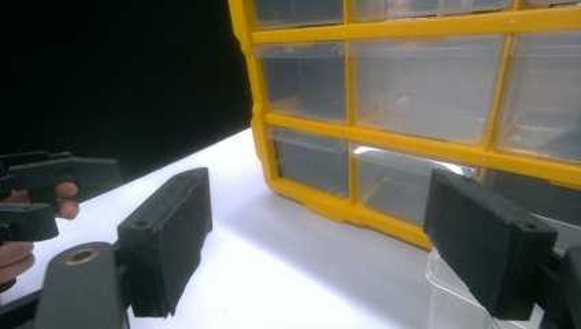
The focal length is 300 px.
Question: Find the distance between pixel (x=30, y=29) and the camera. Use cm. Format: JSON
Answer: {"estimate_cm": 39.9}

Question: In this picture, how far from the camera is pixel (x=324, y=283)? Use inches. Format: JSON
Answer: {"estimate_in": 11.1}

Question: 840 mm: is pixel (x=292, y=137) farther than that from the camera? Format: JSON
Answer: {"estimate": false}

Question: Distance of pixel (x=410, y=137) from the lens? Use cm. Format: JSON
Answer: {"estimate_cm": 26.2}

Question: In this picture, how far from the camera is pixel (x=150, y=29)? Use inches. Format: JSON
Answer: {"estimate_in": 19.5}

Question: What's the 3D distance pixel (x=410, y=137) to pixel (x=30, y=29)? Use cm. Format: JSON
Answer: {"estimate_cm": 50.2}

